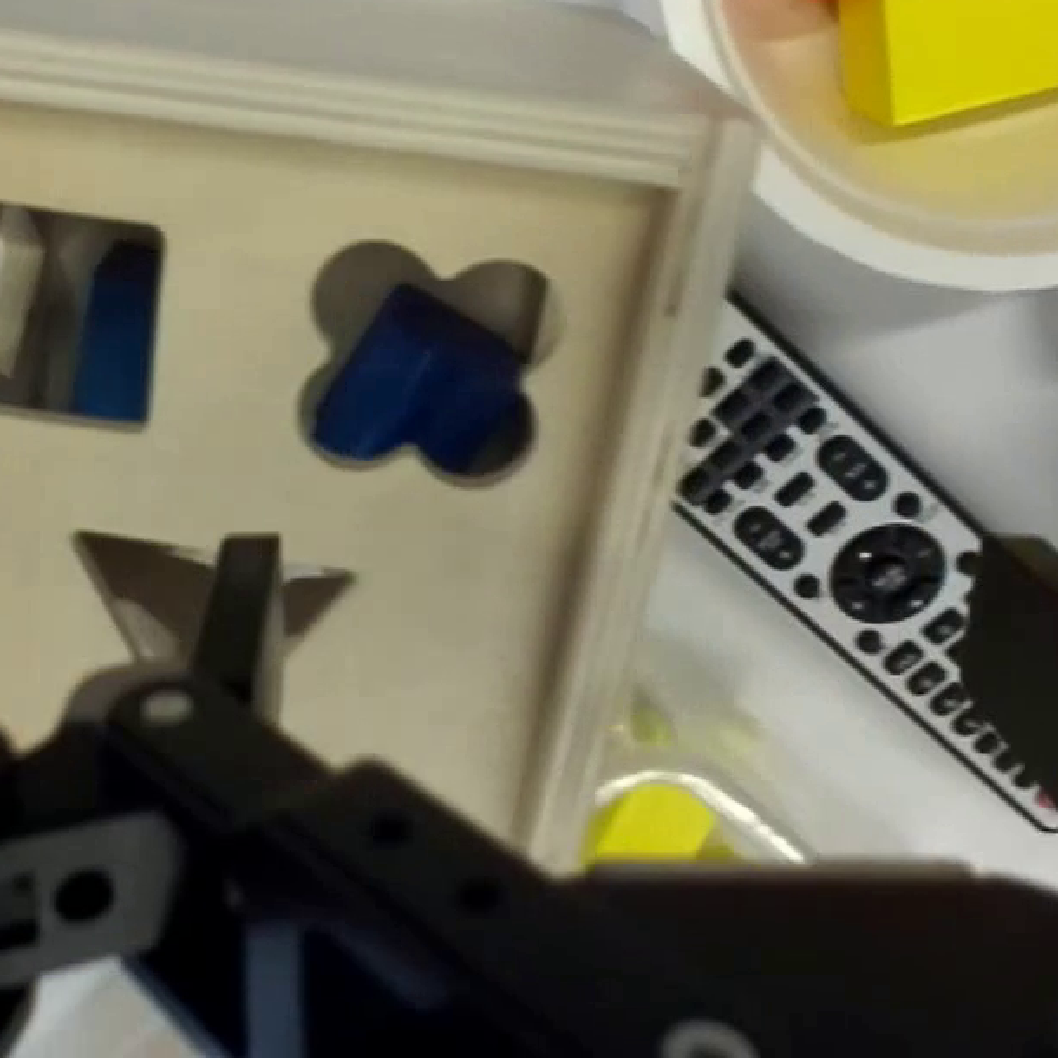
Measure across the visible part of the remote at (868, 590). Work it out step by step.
Actual span ≈ 4.9 cm
Opposite edges: (822, 640), (952, 502)
Span in the image = √((952 - 822)² + (640 - 502)²) = 190 px
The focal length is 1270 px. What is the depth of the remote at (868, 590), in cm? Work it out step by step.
Depth = focal length × actual span / span in the image = 1270 × 4.9 / 190 = 32.8 cm
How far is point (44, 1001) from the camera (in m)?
0.44
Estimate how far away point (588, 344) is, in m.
0.19
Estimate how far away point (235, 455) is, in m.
0.20
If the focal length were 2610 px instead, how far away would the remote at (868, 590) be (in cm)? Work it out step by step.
Depth = focal length × actual span / span in the image = 2610 × 4.9 / 190 = 67.3 cm
